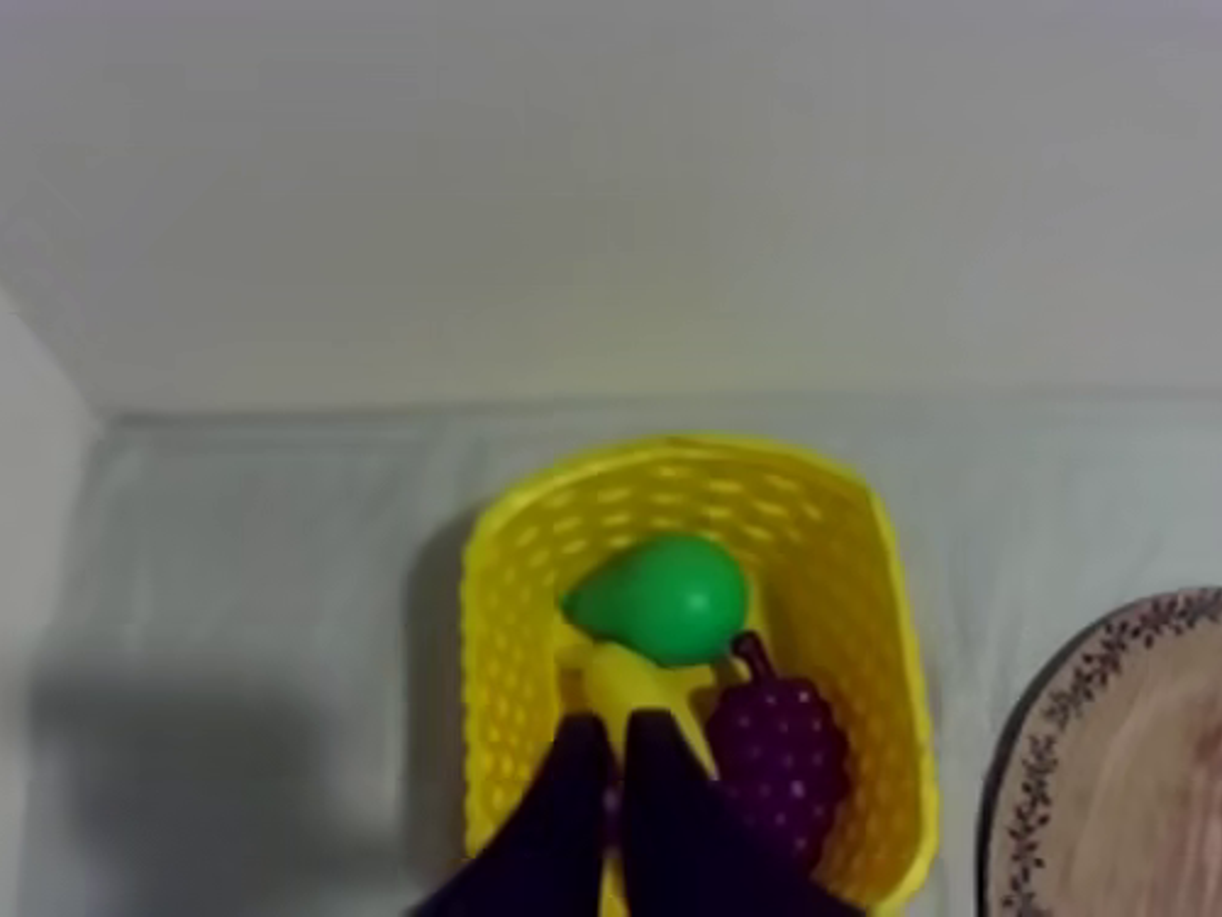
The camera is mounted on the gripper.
How wide must the gripper open to fit around the green pear at (659, 598)? Measure in centimetres.
7.5
please estimate depth for the green pear at (659, 598)
Measure in centimetres.
42.8
Estimate the camera's range to the yellow basket at (506, 640). Measure in centimetres.
41.8
What's the distance to the round wooden board at (1213, 764) from the camera position? Measure in centimetres.
42.1
